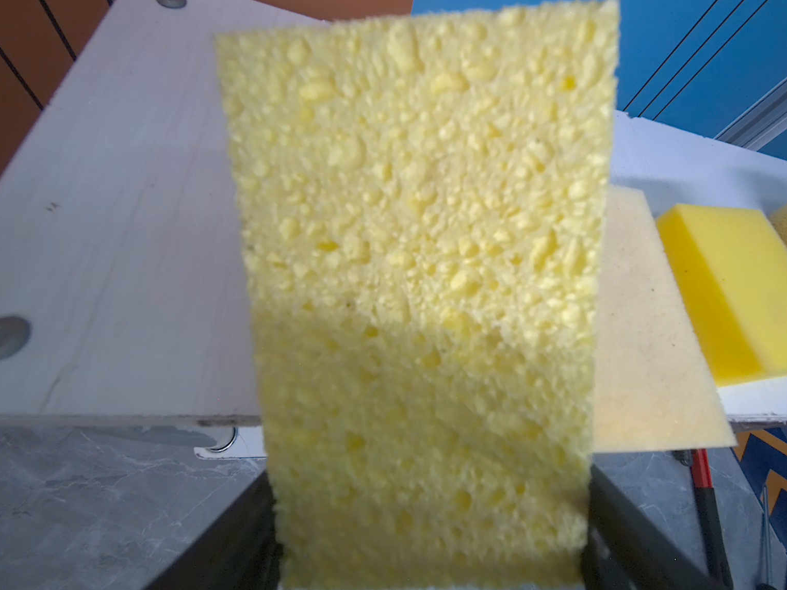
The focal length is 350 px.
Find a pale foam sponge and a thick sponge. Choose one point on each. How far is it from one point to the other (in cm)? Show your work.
Pale foam sponge: pixel (421, 136), depth ≈ 6.5 cm
Thick sponge: pixel (765, 328), depth ≈ 16.0 cm
Gap across the image ≈ 16.3 cm
Depth gap = 16.0 − 6.5 = 9.5 cm
Distance = √(gap across the image² + depth gap²) = √(16.3² + 9.5²) = 18.9 cm
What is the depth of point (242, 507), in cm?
7.3
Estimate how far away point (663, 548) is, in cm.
6.5
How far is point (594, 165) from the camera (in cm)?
6.5
